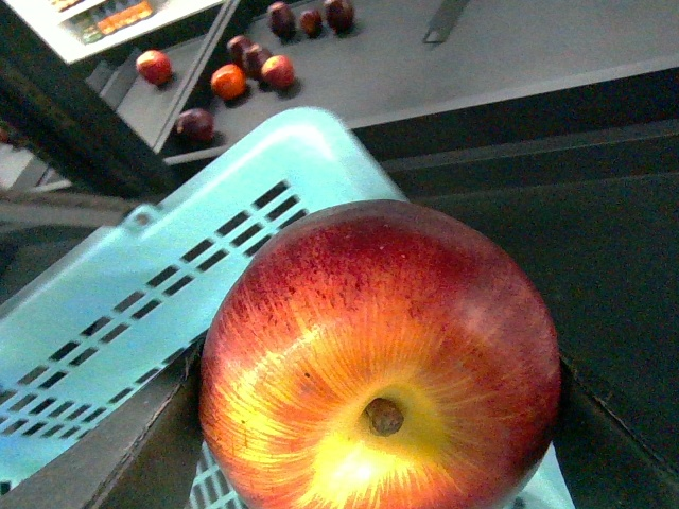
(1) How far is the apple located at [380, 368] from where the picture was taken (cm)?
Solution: 6.7
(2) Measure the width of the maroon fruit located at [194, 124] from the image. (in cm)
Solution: 9.0
